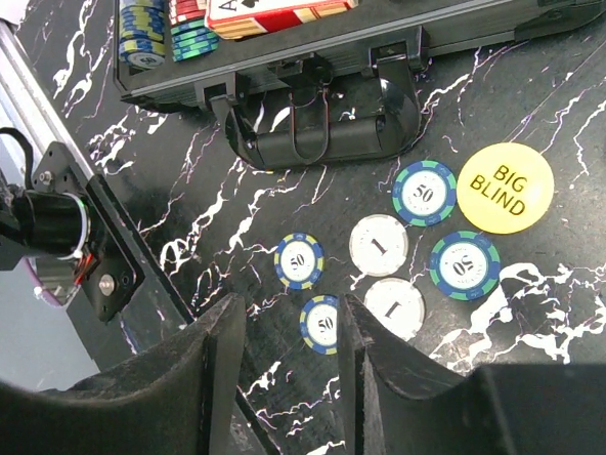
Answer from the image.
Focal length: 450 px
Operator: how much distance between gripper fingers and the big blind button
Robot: 6.2 inches
